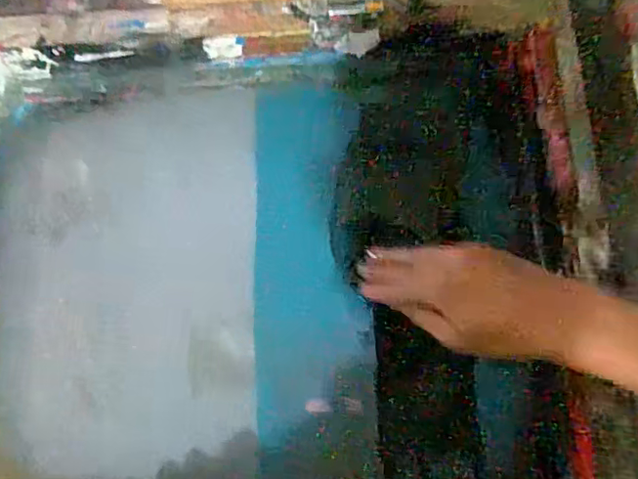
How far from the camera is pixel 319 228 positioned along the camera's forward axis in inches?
19.77

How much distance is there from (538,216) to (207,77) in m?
0.317

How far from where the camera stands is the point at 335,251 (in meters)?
0.497

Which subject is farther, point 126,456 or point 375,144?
point 375,144

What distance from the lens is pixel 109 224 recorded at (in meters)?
0.492

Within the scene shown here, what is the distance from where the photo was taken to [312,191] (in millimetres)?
510

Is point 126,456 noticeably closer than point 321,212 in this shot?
Yes

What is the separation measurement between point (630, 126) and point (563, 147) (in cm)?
11.8

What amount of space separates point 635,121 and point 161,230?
0.439 m

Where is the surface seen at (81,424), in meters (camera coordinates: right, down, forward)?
(-0.196, 0.152, 0.431)

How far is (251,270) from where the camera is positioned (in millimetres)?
488

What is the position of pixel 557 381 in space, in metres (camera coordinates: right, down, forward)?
(0.178, 0.109, 0.443)

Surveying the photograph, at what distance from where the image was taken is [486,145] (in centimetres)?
50.4

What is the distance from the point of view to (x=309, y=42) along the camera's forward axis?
0.513 m

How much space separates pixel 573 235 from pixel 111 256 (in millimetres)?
380

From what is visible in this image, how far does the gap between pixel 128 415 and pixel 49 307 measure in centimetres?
11.9

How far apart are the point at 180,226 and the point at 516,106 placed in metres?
0.302

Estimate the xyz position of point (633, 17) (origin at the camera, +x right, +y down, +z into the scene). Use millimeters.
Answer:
(282, -200, 571)

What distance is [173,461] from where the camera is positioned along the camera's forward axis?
1.405ft

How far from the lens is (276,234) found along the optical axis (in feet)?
1.636
